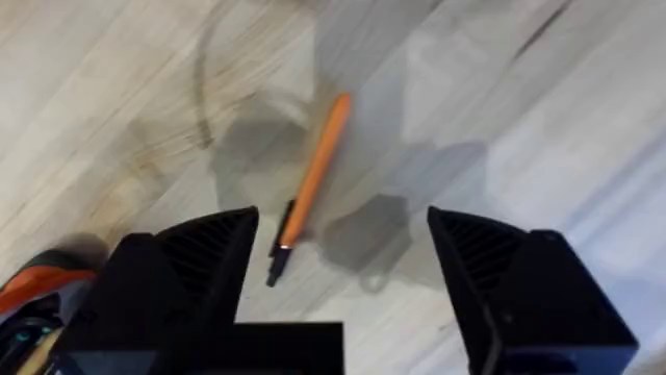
[request] From this vantage point, how far off is the point at (589, 25)? Round it.
[reply] 0.24 meters
[request] How distant is the point at (368, 213) from the point at (457, 335)? Round it.
[reply] 0.12 meters
[request] What's the distance to the point at (457, 335) from the camera position? Round it.
[reply] 0.29 meters
[request] Give me the range from the camera to the point at (368, 213). Round it.
[reply] 0.27 meters
[request] what's the real distance the point at (589, 25) to the point at (503, 142)
Round it.
[reply] 0.09 meters
[request] is the point at (215, 198) closer than 0.1 meters to the camera
Write 1 for yes and 0 for no.
[reply] 0
[request] What's the z-distance of the point at (414, 180) from the camera? Round it.
[reply] 0.26 meters
[request] I'd like the distance from the camera to the point at (503, 142). Round it.
[reply] 0.26 meters
